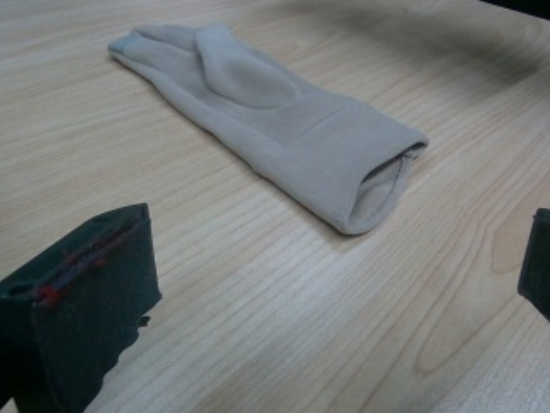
**Can you tell how far point (x=373, y=174) is from the camera?**
Roughly 19.0 cm

**Is point (x=308, y=319) in front of point (x=258, y=49), as seen from the camera? Yes or no?**
Yes

**Estimate the true distance between point (x=165, y=18) and point (x=373, y=174).**
Roughly 26.9 cm

**please estimate depth for point (x=463, y=33)**
Roughly 34.3 cm

**the depth at point (x=165, y=18)?**
Roughly 34.8 cm

**Am I right that point (x=514, y=21) is closer to the camera than point (x=152, y=179), or not? Yes or no?**
No

